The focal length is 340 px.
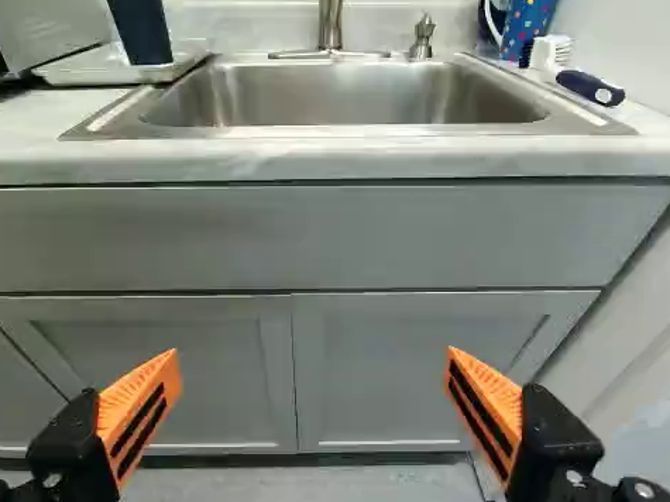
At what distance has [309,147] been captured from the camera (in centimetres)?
35.6

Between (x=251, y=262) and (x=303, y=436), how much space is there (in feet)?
1.841

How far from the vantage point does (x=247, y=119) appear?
29.13 inches

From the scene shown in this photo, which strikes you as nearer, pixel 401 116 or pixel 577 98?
pixel 577 98

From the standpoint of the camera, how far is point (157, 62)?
567 mm

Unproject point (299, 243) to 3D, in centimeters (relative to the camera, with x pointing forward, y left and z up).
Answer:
(41.8, 4.5, 0.8)

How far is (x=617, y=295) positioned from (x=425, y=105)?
0.503 m

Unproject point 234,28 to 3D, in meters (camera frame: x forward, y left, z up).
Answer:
(0.775, 0.224, 0.489)

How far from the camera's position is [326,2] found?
73.6cm

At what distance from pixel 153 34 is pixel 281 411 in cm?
73.6

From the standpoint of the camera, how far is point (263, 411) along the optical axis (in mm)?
697

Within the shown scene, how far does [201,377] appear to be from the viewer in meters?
0.607

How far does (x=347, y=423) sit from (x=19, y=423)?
0.777m

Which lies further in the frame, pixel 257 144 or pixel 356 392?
pixel 356 392

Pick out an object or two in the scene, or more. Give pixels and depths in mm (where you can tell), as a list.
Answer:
- spotted cup [532, 14]: 675 mm
- flat pale tray [113, 68]
- dark blue cup [131, 2]: 517 mm
- small brush [588, 86]: 505 mm

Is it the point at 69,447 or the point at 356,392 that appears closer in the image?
the point at 69,447

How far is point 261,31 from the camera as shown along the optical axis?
0.784 m

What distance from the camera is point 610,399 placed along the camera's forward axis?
52.4cm
